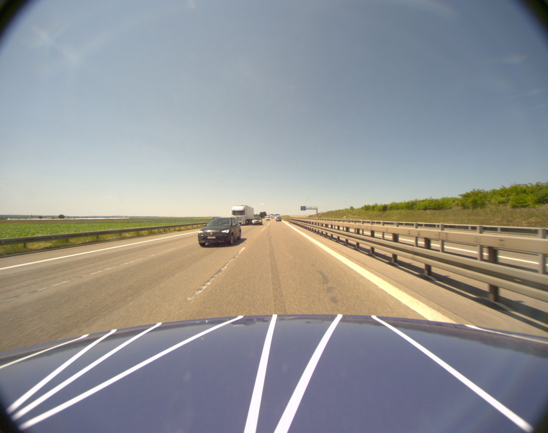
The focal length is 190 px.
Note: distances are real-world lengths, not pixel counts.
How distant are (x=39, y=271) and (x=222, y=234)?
656 cm

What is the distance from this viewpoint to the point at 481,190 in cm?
3212

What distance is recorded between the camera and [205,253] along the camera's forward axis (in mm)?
9234

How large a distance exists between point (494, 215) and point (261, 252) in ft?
116

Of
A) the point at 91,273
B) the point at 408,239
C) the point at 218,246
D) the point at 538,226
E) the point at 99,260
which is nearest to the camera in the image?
the point at 408,239

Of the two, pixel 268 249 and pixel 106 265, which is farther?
pixel 268 249

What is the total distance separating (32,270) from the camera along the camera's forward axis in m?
6.91

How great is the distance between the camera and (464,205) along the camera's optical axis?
32549 mm

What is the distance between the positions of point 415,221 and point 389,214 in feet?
45.0

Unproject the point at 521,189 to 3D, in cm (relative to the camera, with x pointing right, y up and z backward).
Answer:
(3362, 399, -2625)

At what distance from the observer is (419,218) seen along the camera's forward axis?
39350 mm

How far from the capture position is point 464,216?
30524mm

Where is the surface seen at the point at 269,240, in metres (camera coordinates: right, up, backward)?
(-0.42, -1.52, -13.35)

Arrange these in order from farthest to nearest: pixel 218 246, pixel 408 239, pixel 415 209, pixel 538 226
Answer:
pixel 415 209 > pixel 538 226 > pixel 218 246 > pixel 408 239

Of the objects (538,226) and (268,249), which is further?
(538,226)

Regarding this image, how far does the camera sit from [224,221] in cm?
1196

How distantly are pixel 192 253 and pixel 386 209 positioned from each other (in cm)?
6188

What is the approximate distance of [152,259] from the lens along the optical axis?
8.21 metres

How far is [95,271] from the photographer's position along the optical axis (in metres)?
6.49

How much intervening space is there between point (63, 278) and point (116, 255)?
3805 mm

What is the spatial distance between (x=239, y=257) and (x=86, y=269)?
5.30 m

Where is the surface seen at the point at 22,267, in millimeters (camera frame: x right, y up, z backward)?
(-9759, -1866, -7425)

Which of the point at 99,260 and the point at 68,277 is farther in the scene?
the point at 99,260
